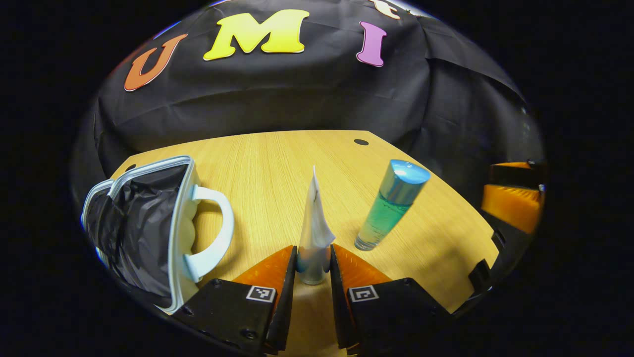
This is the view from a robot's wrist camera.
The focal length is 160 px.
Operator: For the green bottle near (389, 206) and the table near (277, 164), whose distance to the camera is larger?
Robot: table
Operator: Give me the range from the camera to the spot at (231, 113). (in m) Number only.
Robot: 0.439
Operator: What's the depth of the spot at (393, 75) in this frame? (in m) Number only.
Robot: 0.472
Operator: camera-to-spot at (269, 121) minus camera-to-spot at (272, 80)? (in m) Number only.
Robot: 0.100
